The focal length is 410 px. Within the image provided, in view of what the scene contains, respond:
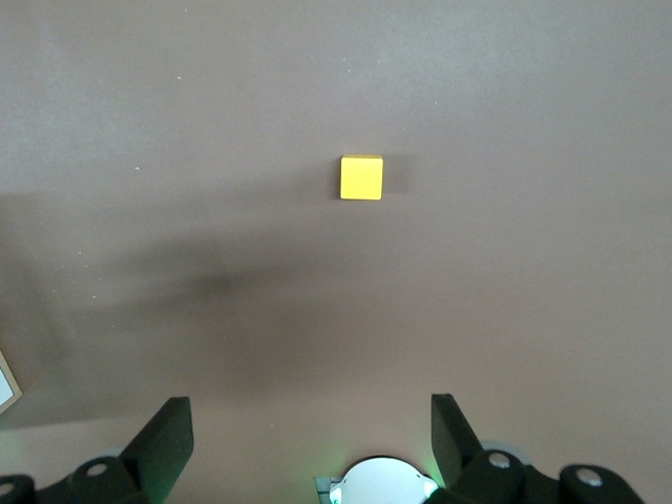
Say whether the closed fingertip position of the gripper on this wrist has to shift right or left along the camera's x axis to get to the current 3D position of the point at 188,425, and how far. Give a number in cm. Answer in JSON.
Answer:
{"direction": "left", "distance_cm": 4.5}

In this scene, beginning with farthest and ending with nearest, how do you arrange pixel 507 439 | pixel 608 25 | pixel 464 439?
1. pixel 507 439
2. pixel 608 25
3. pixel 464 439

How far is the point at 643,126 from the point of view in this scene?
49.1 cm

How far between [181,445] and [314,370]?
1.661 ft

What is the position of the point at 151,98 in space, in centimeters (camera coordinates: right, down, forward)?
(-23.7, -19.8, 51.2)

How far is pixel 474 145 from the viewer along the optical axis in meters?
0.510

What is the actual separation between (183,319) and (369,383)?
303 millimetres

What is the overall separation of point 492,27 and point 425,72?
88 mm

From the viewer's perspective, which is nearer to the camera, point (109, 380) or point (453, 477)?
point (453, 477)

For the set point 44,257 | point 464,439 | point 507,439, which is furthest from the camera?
point 507,439

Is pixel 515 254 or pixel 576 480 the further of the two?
pixel 515 254

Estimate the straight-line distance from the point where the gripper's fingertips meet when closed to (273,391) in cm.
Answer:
52.0

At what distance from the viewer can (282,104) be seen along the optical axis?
0.507 m

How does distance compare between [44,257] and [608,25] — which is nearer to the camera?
[608,25]

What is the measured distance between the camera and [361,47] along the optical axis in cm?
48.1

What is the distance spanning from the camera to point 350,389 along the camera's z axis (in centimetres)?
64.1

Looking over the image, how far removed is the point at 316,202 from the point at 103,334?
0.401 meters

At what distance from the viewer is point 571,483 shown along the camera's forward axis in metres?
0.094

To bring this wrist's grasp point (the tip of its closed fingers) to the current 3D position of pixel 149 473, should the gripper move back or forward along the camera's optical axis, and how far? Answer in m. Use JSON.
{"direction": "back", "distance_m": 0.047}

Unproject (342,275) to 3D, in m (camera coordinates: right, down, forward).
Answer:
(0.006, 0.031, 0.578)

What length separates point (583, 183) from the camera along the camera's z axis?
0.517m

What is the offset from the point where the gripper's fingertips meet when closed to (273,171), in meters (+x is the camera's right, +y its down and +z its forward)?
(-0.075, -0.168, 0.371)

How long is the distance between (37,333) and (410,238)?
0.600 meters

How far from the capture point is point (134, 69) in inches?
19.76

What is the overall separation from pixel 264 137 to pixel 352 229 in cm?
16.7

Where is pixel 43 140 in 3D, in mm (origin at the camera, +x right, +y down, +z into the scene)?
(-393, -151, 536)

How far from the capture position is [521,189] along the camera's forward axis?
0.524 m
